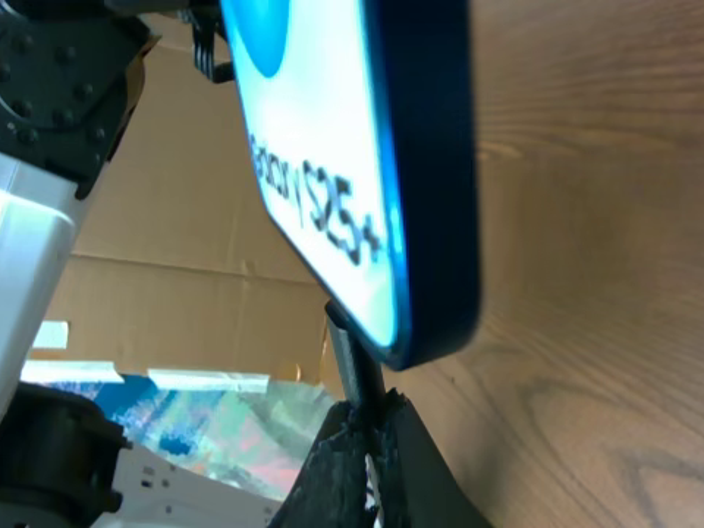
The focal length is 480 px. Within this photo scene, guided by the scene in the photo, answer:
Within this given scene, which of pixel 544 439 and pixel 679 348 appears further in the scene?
pixel 544 439

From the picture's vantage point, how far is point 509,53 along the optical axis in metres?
0.516

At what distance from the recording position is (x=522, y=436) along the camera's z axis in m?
0.414

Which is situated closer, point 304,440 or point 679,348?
point 679,348

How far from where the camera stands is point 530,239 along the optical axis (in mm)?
442

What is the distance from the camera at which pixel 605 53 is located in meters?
0.388

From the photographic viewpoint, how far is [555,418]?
383 mm

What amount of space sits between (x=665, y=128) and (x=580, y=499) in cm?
27.5

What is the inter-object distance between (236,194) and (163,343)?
31.4 cm

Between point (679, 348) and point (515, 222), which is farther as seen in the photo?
point (515, 222)

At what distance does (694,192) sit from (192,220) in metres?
0.765

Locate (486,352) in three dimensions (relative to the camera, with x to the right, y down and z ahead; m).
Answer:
(0.136, 0.090, 0.479)

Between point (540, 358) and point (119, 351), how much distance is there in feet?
2.491

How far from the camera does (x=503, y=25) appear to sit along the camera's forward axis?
53.3 cm

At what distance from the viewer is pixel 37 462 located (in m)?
0.285

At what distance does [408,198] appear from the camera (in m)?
0.036

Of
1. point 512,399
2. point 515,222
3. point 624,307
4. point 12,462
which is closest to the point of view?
point 12,462

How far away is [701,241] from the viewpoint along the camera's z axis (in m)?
0.293

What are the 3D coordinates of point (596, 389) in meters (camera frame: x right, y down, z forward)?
(0.182, 0.093, 0.350)

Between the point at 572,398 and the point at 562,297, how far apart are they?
0.082m

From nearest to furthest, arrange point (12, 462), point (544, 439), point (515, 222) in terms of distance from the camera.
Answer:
point (12, 462)
point (544, 439)
point (515, 222)

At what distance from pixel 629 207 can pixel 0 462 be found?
1.456 ft

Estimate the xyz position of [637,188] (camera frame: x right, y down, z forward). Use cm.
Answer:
(20.7, -5.5, 34.1)
